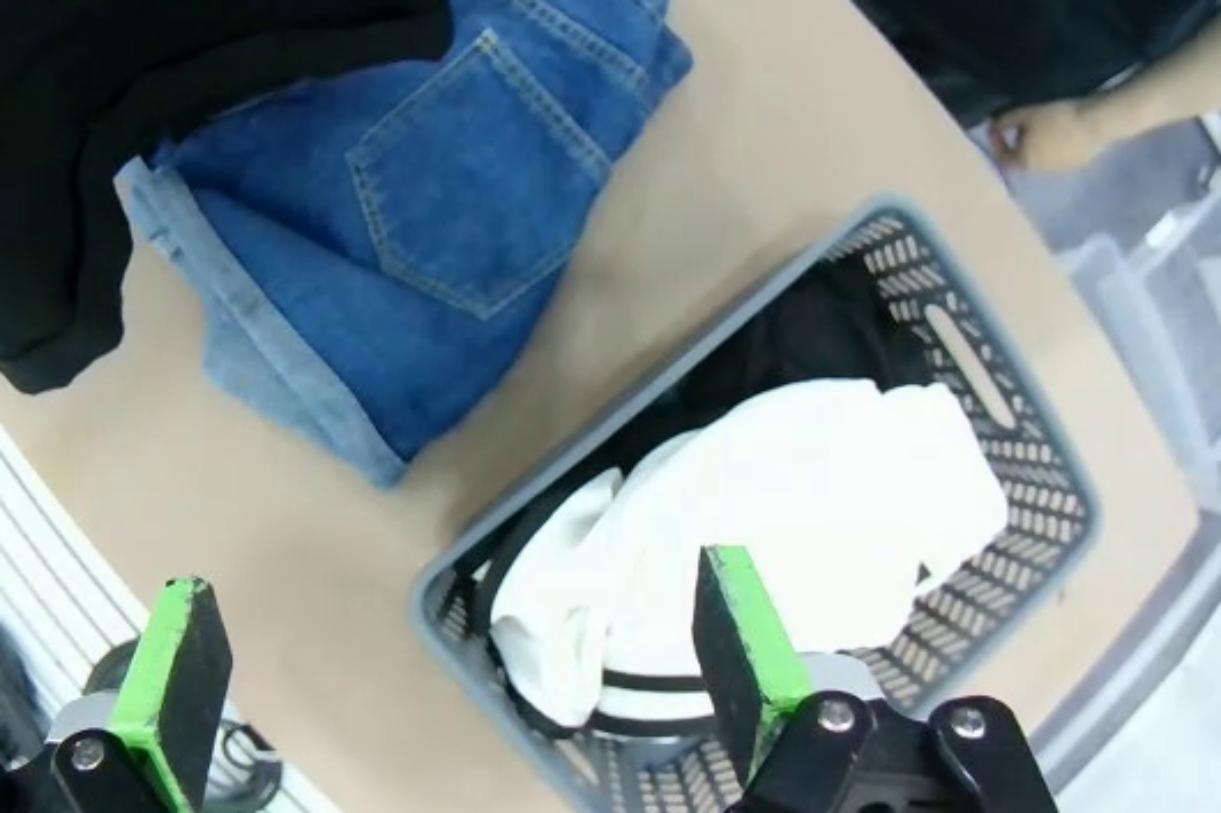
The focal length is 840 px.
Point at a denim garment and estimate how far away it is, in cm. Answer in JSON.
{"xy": [372, 229], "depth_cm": 44.2}
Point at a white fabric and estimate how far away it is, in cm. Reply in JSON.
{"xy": [853, 489], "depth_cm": 34.0}
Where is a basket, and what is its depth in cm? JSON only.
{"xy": [653, 793], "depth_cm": 44.4}
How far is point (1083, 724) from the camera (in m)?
1.355
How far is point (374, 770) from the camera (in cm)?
48.7
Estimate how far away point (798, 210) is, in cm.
47.8
